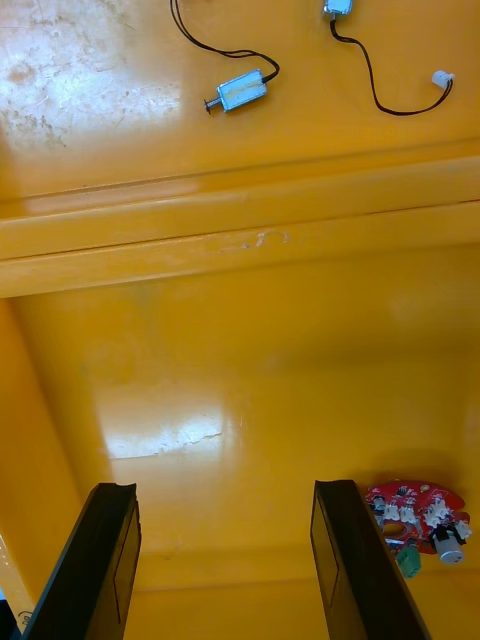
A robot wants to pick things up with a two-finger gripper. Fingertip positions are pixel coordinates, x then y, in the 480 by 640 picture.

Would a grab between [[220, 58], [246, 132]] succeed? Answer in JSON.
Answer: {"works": true}

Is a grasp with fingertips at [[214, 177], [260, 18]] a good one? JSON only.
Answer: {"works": false, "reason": "blocked"}

